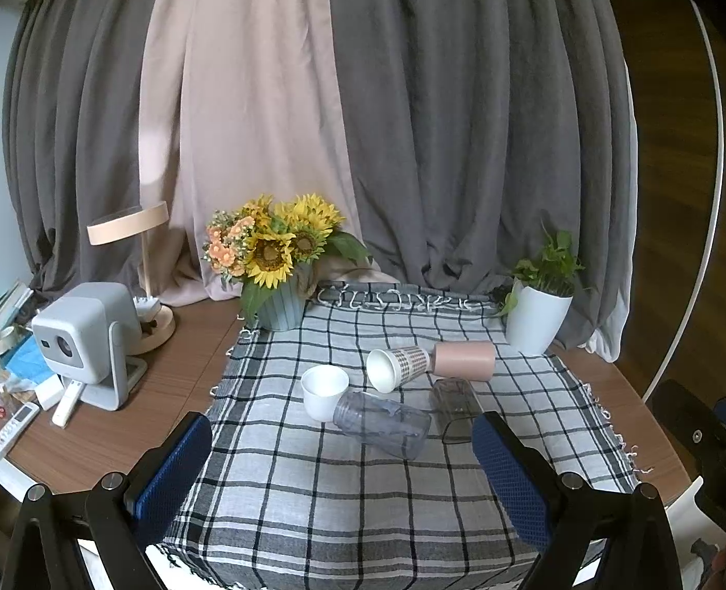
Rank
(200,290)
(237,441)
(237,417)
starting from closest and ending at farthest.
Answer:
(237,441)
(237,417)
(200,290)

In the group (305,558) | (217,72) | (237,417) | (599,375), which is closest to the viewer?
(305,558)

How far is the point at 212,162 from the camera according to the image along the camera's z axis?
1.914 feet

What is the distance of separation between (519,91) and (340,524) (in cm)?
86.6

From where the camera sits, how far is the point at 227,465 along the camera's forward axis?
34.4 cm

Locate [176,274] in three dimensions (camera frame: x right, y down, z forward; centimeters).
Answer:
(-50.0, -6.5, 75.4)

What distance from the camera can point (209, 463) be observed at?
0.342m

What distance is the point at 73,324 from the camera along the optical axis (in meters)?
0.302

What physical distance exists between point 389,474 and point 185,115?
0.780 m

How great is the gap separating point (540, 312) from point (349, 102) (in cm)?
59.7

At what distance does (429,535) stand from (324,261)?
59.7 cm

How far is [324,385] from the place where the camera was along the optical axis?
44.7 cm

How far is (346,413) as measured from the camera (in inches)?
15.49

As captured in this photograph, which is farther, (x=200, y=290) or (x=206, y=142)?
(x=200, y=290)

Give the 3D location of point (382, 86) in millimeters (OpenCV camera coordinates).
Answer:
(45, -423, 539)

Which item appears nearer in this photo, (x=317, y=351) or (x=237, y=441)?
(x=237, y=441)

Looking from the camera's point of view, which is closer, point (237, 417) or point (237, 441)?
point (237, 441)

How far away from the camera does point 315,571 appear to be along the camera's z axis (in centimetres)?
23.5

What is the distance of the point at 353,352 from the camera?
60.1 centimetres

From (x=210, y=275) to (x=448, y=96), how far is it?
0.700 metres

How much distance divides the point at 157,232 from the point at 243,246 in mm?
384

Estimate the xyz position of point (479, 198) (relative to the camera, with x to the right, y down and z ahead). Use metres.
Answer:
(0.247, -0.206, 0.617)

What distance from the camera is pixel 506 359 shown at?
0.604 metres
